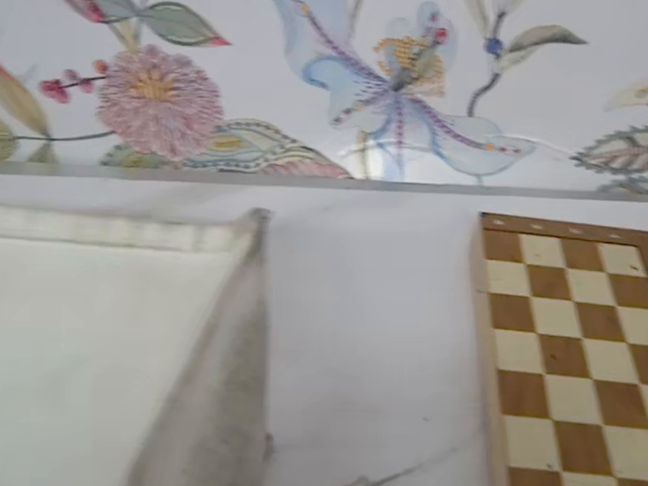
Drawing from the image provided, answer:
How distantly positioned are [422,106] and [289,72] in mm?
105

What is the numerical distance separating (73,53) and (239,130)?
0.12 metres

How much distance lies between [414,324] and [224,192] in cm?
16.7

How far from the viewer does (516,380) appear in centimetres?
32.0

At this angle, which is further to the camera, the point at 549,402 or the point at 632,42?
the point at 632,42

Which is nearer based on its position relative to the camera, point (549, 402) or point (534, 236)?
point (549, 402)

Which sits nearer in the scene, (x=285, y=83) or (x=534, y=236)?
(x=534, y=236)

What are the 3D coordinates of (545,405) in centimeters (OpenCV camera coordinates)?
(11.2, 7.6, 31.0)

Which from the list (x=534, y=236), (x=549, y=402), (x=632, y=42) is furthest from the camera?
(x=632, y=42)

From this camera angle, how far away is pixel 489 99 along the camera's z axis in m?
0.48

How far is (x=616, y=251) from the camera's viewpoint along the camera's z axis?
0.39 metres

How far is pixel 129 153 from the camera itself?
0.50m

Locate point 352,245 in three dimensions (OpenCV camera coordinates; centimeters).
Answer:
(2.1, 0.1, 43.0)

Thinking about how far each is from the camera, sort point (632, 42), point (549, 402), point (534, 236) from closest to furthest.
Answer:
point (549, 402), point (534, 236), point (632, 42)

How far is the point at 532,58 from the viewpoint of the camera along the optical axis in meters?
0.46

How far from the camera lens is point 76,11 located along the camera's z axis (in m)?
0.43

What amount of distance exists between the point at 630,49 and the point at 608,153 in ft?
0.28

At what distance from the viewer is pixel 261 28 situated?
445 millimetres

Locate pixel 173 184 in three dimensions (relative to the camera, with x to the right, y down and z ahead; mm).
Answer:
(-106, -40, 458)

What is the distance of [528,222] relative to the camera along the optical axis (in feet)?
1.32

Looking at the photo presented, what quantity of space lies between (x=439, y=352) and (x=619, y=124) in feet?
0.83

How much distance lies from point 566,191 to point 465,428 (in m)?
0.26

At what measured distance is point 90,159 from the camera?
0.50 metres
